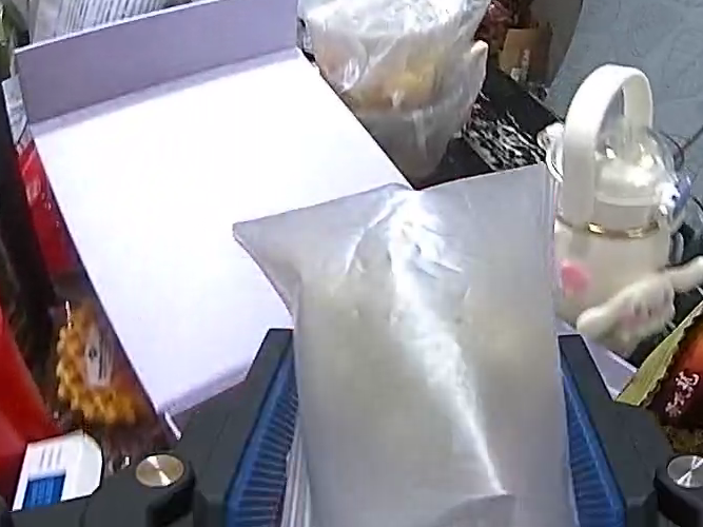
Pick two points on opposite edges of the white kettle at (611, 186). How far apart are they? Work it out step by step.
True size ≈ 12.8 cm
Endpoints: (599, 67), (622, 290)
Size in the image = √((622 − 599)² + (290 − 67)²) = 224 px
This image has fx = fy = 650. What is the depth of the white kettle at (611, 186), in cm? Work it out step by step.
Depth = focal length × true size / size in the image = 650 × 12.8 / 224 = 37.1 cm
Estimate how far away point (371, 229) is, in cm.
10.5
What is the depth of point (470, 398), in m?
0.09
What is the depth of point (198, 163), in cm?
40.6
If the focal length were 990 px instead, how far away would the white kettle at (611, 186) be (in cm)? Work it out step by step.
Depth = focal length × true size / size in the image = 990 × 12.8 / 224 = 56.6 cm
